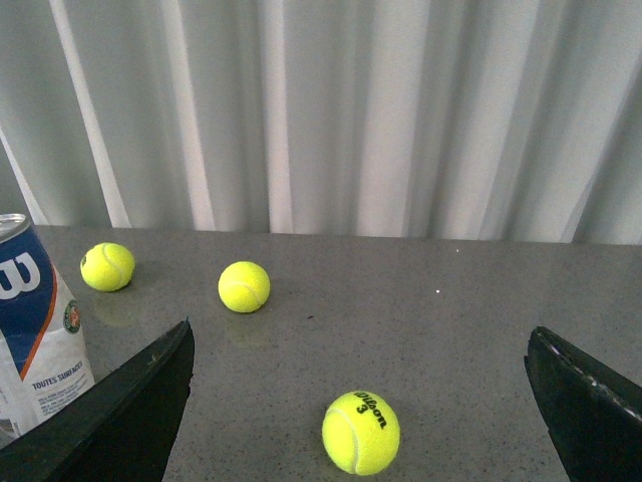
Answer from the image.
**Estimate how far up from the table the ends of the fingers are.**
The tips are 275 mm up.

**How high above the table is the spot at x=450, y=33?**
It's 328 mm up.

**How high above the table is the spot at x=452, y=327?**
Its height is 0 mm.

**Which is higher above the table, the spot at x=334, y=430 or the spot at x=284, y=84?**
The spot at x=284, y=84 is higher.

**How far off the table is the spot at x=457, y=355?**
Its height is 0 mm.

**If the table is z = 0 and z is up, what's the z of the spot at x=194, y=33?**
Its height is 320 mm.

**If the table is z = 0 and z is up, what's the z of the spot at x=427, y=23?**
Its height is 340 mm.

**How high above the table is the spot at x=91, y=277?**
It's 34 mm up.

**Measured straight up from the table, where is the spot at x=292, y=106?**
Its height is 226 mm.

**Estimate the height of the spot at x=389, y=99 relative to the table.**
Its height is 238 mm.

